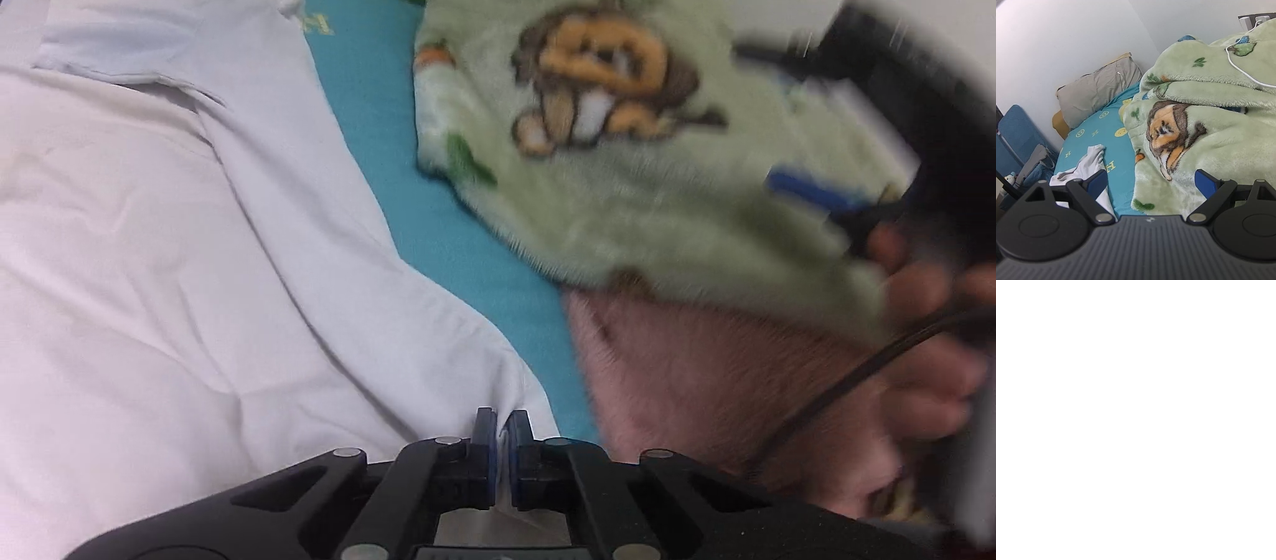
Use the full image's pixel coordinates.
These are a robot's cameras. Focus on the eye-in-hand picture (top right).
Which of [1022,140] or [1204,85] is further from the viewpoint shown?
[1022,140]

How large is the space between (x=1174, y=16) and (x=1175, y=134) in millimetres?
889

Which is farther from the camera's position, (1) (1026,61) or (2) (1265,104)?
(1) (1026,61)

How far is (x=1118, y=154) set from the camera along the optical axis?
1.921 ft

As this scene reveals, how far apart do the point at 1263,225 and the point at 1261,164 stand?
8.4 cm

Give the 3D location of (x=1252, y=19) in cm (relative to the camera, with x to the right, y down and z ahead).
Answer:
(40.4, -43.3, 33.2)

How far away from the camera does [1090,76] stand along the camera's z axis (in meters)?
1.118

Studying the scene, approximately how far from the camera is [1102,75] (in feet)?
3.610

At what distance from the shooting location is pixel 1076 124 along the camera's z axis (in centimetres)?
117.1

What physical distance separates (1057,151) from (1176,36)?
141.9 cm

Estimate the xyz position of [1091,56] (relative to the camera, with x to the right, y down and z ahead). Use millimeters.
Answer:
(-385, -691, 1173)

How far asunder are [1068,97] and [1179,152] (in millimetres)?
1094

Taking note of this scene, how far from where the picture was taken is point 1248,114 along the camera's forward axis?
0.644 ft

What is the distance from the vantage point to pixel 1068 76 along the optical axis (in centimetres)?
119.4

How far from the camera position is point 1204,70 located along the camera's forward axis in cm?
27.0

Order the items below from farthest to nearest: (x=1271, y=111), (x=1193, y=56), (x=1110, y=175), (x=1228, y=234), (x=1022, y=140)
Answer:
(x=1022, y=140)
(x=1110, y=175)
(x=1193, y=56)
(x=1271, y=111)
(x=1228, y=234)

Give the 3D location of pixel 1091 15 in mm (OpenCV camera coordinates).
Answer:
(-408, -1038, 1018)

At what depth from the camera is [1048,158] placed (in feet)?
3.693

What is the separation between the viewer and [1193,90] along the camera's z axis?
276 mm

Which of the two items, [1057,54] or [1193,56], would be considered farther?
[1057,54]

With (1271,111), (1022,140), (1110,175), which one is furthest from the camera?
(1022,140)

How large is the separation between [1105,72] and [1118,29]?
441 millimetres

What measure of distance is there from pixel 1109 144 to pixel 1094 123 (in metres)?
0.383
